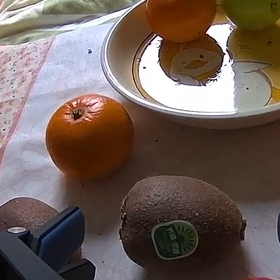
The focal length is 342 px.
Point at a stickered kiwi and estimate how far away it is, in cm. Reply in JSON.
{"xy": [181, 221], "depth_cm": 15.3}
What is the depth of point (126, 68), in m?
0.278
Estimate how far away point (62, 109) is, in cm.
21.3
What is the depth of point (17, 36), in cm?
79.6
